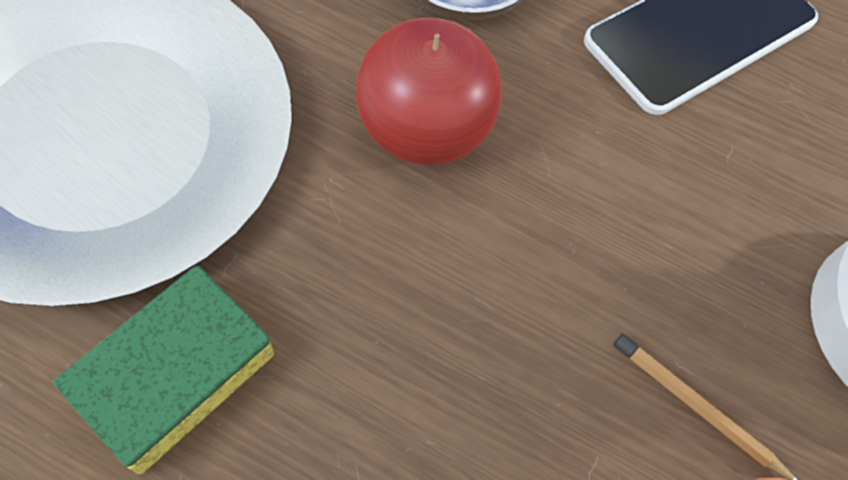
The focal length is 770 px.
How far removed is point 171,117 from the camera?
460mm

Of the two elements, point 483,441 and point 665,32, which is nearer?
point 483,441

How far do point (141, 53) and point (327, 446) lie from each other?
26.9cm

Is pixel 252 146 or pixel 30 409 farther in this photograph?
pixel 252 146

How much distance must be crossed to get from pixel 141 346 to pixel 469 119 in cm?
20.3

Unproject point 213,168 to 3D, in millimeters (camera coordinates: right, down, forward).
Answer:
(-121, -41, 443)

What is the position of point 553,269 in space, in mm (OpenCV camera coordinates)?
(74, 17, 441)

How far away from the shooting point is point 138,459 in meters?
0.356

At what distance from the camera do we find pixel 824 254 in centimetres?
46.0

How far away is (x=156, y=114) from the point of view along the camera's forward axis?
46.0 centimetres

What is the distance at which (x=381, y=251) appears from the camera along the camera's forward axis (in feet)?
1.434

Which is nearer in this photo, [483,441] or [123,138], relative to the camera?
[483,441]

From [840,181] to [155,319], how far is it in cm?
41.5

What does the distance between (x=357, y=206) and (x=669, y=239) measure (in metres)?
0.185

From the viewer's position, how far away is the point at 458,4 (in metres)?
0.516

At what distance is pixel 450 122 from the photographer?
0.408 meters

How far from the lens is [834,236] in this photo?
0.466 m
